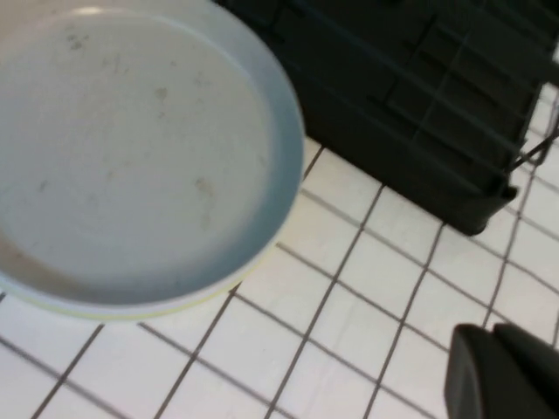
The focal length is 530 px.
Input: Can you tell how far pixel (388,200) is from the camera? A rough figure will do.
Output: 370 mm
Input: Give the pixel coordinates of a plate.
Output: (132,148)
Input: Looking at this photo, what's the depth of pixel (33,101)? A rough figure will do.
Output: 298 mm
